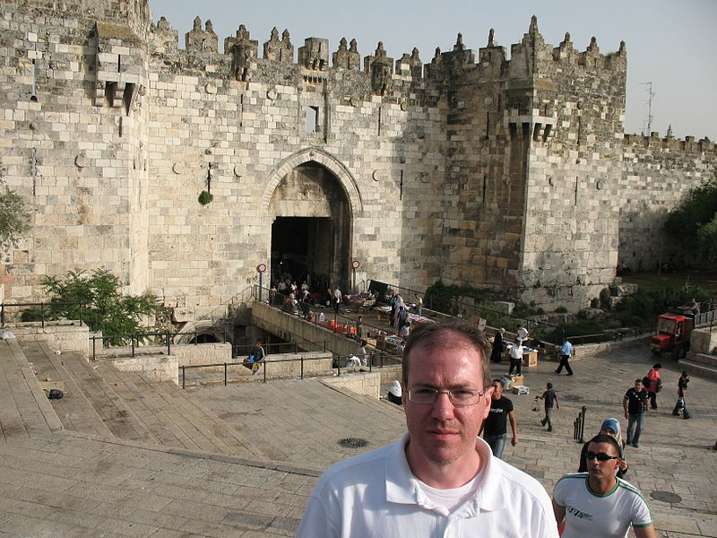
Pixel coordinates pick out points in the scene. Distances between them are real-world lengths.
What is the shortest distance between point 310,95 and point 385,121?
2.63m

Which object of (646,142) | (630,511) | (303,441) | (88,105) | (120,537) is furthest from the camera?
(646,142)

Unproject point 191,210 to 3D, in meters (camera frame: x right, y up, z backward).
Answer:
(-4.54, 1.59, -21.38)

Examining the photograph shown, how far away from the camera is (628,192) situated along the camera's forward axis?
33719 mm

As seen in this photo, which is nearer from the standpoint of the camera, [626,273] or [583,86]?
[583,86]

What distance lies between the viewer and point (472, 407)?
249 centimetres

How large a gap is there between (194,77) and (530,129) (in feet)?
31.8

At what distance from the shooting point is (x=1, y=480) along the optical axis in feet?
22.2

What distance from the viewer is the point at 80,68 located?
1670cm

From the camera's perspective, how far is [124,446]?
7684 mm

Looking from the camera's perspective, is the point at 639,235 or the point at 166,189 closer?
the point at 166,189

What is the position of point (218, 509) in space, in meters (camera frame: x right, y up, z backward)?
(-1.12, -1.92, -6.27)

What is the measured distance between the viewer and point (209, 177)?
21.5 m

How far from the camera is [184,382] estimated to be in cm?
1324

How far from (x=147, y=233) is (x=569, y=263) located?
12.8m

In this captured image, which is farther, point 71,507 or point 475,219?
point 475,219

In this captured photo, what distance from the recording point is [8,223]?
51.9 feet

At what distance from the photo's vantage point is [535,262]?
2378 cm

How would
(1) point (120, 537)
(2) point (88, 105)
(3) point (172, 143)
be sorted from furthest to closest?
1. (3) point (172, 143)
2. (2) point (88, 105)
3. (1) point (120, 537)

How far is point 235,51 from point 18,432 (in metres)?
15.5

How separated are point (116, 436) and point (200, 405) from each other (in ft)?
8.53

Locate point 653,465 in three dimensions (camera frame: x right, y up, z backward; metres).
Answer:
(4.52, -3.01, -12.05)

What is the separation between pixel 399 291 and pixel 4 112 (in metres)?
12.6
